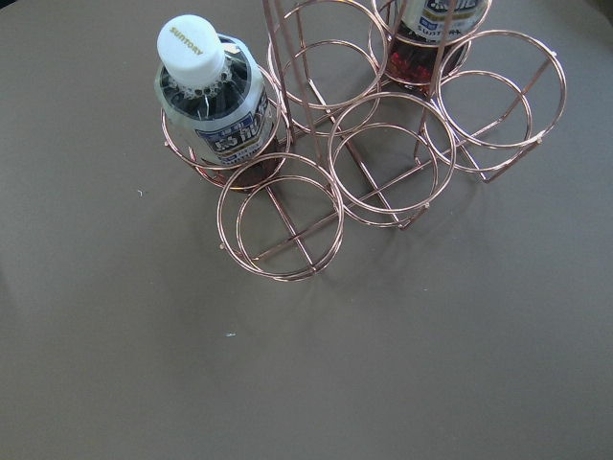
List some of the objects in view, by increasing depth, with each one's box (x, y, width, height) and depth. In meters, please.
- bottle with dark liquid: [155, 14, 124, 174], 0.239 m
- bottle with dark liquid: [387, 0, 103, 92], 0.344 m
- copper wire bottle rack: [162, 0, 405, 281], 0.423 m

